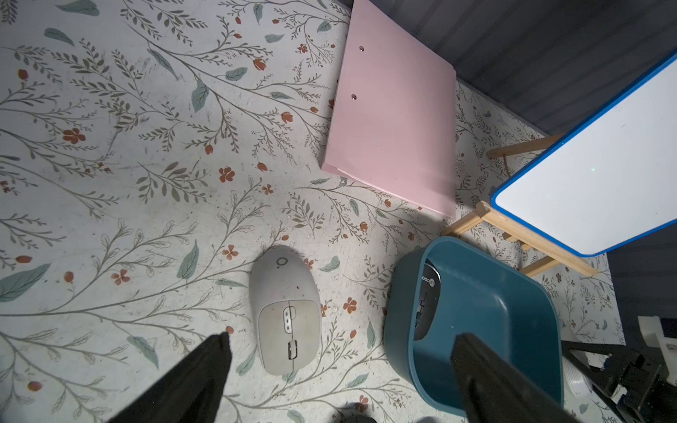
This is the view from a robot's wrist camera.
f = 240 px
**Of the spot at pixel (x=485, y=251) and the spot at pixel (x=414, y=236), is the latter farther from the camera? Reply YES or NO.**
NO.

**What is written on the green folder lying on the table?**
The folder is pink, not green, and no writing is visible on it.

**Camera-wise, the grey mouse at (x=285, y=310) or the spot at pixel (x=355, y=95), which is closer?**
The grey mouse at (x=285, y=310).

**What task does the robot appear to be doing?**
It seems to be sorting or picking up items on the table, possibly placing them in the bin.

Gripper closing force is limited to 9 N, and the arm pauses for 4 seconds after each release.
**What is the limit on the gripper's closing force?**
The gripper's closing force is limited to 9 N.

**How far into the scene is the spot at pixel (x=91, y=401), counting from the camera? (in cm) Roughly is fine. Don't use digits.**
Eighteen centimetres.

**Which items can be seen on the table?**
Computer mouse, folder, bin with a dark object inside, small whiteboard on a wooden easel

**Could you estimate how far the spot at pixel (x=473, y=59) is from the camera? (in cm) Roughly is fine. Don't use digits.**
Forty-eight centimetres.

